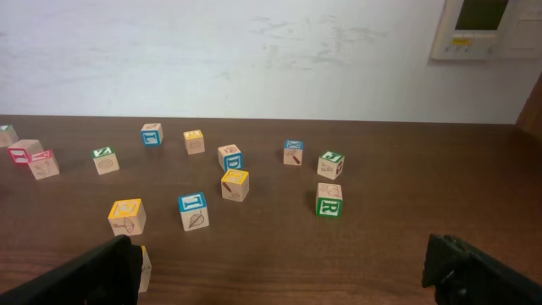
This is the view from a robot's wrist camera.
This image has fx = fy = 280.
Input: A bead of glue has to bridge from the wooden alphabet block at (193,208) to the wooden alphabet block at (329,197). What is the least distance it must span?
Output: 135 mm
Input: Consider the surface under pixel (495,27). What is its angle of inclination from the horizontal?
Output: 88 deg
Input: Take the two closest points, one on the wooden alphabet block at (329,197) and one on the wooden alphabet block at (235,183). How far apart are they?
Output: 94 mm
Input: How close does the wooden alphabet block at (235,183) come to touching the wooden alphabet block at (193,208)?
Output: 35 mm
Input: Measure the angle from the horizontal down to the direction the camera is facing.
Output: 30 deg
